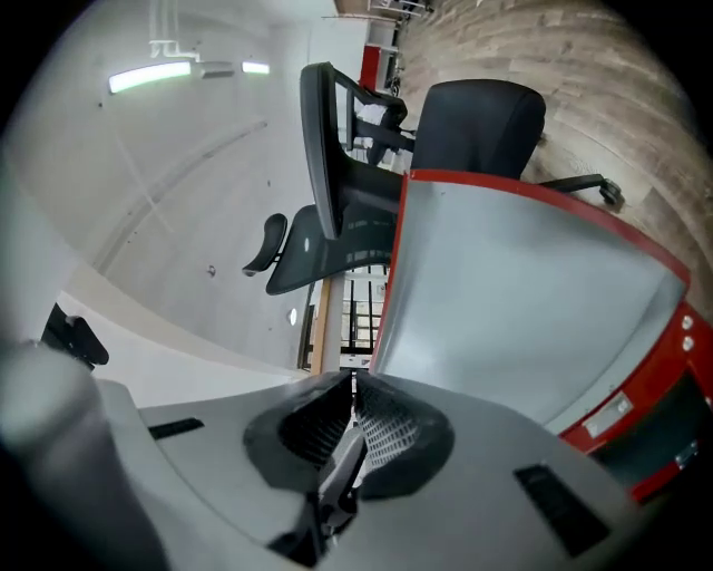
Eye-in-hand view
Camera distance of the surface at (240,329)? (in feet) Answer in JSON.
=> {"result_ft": 12.4}
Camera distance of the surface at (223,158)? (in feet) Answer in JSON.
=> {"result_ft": 8.0}
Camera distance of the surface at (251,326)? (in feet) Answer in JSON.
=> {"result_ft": 14.0}
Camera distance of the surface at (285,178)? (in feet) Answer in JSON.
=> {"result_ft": 15.8}
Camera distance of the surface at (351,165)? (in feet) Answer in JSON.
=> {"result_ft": 0.6}
